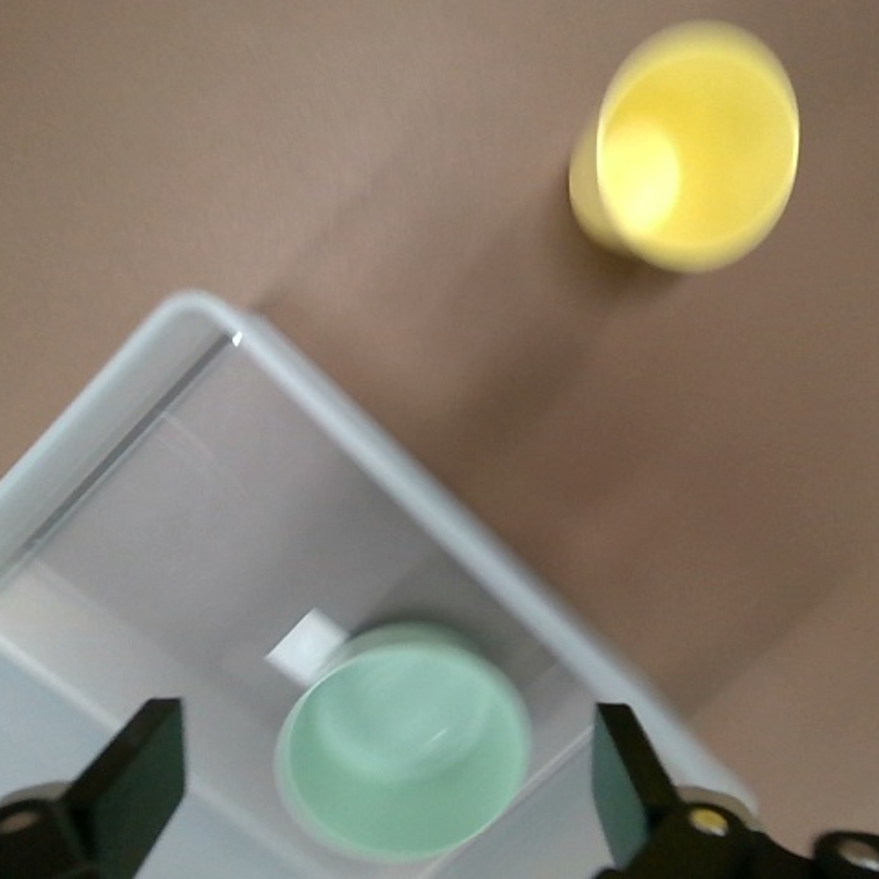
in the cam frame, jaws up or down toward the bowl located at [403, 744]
down
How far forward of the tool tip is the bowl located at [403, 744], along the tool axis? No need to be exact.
roughly 220mm
